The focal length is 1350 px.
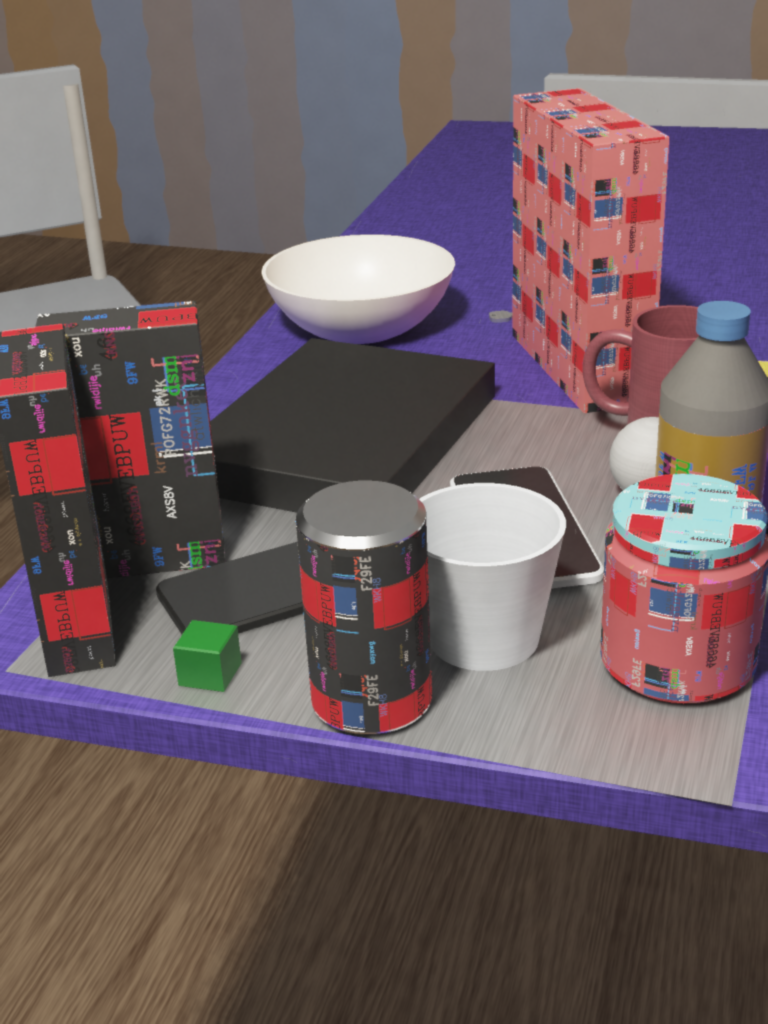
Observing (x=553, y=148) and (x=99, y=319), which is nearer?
(x=99, y=319)

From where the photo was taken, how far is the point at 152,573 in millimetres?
866

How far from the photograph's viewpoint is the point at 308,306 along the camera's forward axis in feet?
3.708

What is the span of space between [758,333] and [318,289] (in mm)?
396

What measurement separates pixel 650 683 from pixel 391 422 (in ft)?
1.074

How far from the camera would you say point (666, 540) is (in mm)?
683

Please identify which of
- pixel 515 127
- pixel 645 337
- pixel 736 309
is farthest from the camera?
pixel 515 127

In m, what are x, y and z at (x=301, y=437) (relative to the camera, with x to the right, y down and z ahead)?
(-0.059, -0.053, 0.959)

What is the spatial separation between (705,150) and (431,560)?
3.707 ft

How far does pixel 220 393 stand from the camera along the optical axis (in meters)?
1.105

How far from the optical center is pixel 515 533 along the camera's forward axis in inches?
31.07

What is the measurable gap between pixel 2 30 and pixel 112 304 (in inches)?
78.71

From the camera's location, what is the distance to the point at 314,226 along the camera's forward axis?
3.985 m

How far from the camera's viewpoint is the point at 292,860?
1853 millimetres

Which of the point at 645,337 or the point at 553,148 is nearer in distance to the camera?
the point at 645,337

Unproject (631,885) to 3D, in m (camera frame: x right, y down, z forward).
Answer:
(0.327, 0.494, 1.786)

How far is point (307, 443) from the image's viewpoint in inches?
37.42
